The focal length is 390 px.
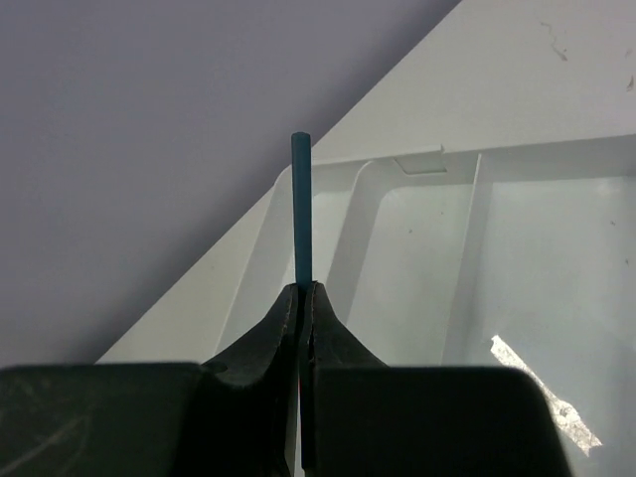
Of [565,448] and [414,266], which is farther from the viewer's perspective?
[414,266]

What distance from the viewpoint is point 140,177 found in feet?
1.19

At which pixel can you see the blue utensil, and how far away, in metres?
(300, 209), 0.141 metres

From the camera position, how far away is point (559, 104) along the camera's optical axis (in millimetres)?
254

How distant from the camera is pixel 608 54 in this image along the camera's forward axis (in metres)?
0.25

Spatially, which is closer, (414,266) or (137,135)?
(414,266)

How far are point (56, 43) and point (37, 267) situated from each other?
0.699 ft

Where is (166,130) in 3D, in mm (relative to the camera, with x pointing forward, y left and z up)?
(344, 135, 98)

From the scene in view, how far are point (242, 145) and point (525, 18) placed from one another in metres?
0.26

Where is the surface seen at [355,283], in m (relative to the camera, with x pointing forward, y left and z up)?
(0.274, -0.025, -0.029)

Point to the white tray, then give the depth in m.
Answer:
[537, 239], 0.221 m

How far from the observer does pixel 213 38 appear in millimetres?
313

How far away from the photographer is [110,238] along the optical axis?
0.39 meters

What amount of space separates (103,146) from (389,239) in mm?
252

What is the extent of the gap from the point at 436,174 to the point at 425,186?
0.01 m

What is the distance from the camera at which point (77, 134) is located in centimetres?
31.8

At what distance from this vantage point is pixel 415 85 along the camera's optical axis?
0.34 m

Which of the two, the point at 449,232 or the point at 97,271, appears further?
the point at 97,271

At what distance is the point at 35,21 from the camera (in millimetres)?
265
